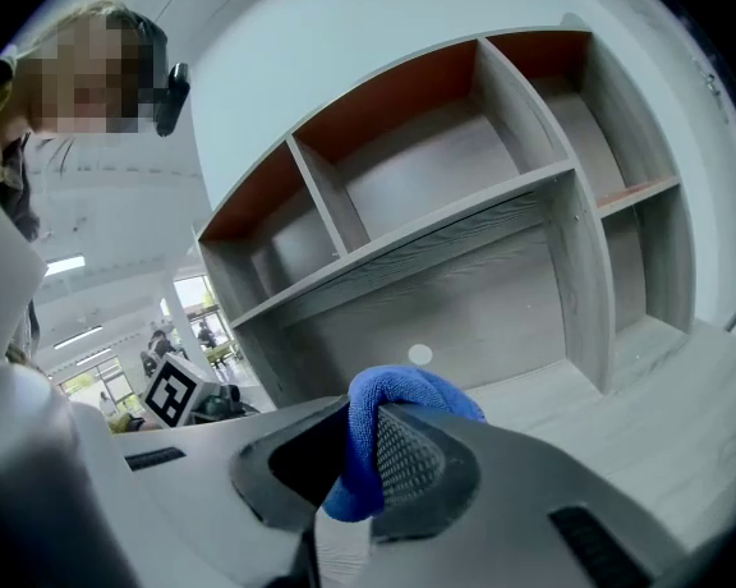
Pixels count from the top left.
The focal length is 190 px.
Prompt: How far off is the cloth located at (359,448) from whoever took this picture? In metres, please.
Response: 0.086 metres

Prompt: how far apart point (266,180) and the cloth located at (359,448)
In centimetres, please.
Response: 40.2 centimetres

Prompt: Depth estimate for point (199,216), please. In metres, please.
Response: 1.927 metres

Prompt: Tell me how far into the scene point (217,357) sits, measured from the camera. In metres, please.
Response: 3.123 metres

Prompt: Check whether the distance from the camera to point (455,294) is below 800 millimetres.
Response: Yes

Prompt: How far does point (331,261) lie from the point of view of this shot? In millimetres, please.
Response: 396 millimetres

